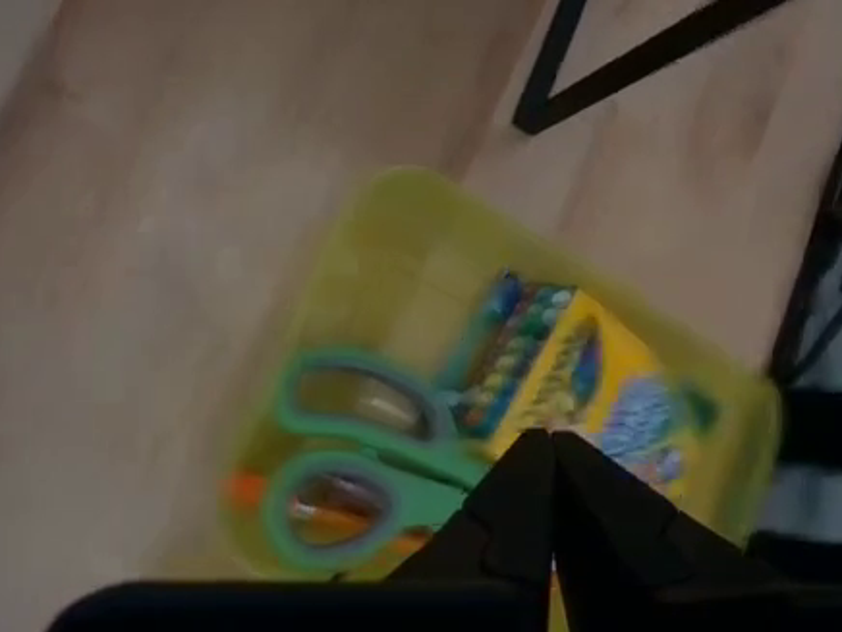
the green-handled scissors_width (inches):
2.9
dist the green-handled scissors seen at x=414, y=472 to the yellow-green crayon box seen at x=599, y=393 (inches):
3.2
